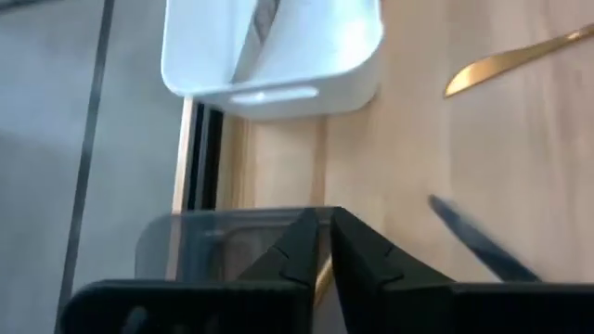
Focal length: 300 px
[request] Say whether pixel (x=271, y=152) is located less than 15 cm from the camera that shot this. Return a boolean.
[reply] False
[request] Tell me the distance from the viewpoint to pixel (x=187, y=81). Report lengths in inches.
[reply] I'd say 7.9 in.
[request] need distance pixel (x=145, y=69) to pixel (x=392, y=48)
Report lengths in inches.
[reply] Approximately 62.8 in.
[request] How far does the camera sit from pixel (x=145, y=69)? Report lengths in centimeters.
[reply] Roughly 151.2 cm.
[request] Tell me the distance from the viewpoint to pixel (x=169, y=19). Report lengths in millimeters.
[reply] The depth is 194 mm.
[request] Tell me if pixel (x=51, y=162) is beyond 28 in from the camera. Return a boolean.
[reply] True
